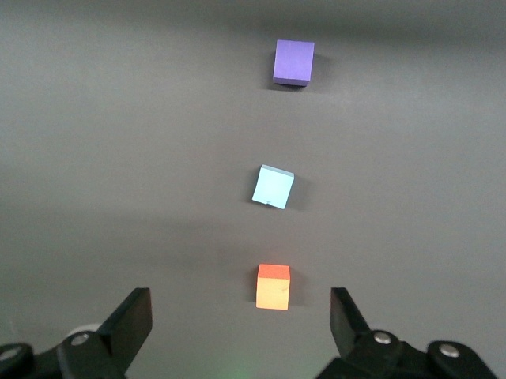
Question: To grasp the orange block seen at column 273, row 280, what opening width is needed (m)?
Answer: 0.059 meters.

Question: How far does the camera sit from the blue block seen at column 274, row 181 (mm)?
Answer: 537 millimeters.

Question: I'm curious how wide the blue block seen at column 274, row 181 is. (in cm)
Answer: 5.9 centimeters.

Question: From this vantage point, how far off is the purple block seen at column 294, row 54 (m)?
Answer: 0.502 meters.

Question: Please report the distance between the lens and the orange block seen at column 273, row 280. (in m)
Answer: 0.568 meters.

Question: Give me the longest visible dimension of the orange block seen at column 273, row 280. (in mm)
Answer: 84 millimeters.

